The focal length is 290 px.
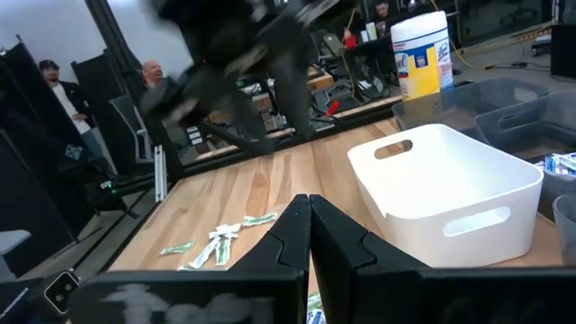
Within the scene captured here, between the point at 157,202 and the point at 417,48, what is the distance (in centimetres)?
66.3

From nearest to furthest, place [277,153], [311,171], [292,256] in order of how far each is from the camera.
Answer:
[292,256], [311,171], [277,153]

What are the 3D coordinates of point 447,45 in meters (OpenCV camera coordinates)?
(0.328, -0.234, 0.589)

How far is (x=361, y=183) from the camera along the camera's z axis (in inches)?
14.72

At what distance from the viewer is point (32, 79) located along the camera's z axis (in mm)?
2448

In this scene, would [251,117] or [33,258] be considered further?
[33,258]

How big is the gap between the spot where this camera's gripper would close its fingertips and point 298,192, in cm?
42.1

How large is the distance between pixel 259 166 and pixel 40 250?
2.776 metres

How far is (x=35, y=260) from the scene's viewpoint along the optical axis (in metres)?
2.429

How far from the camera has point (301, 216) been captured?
0.278ft

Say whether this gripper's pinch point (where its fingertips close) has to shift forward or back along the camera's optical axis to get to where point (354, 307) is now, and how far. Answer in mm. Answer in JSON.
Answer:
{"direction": "back", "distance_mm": 50}

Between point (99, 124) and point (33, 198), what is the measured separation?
4.634 ft

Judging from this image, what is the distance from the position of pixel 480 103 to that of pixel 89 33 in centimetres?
415.9

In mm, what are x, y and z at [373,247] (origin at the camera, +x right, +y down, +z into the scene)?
(20, 20, 66)

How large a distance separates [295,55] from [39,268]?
10.466 feet

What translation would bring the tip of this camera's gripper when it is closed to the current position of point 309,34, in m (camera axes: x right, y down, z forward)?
(0.006, -0.110, 0.104)

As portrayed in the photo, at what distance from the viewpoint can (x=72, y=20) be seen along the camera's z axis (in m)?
3.319

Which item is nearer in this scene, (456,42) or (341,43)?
(341,43)

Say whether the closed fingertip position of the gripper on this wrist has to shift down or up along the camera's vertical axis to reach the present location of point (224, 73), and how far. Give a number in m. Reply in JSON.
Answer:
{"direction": "up", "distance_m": 0.084}

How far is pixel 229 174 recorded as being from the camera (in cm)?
71.6

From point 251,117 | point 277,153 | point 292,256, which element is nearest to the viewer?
point 292,256

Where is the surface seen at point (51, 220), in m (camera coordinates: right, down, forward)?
(-2.032, 0.516, 2.498)

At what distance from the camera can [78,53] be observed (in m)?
3.426

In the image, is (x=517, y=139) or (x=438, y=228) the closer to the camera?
(x=438, y=228)

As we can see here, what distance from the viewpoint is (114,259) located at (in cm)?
50.1

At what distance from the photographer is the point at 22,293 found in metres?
0.954

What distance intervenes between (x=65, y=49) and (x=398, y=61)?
4103 mm
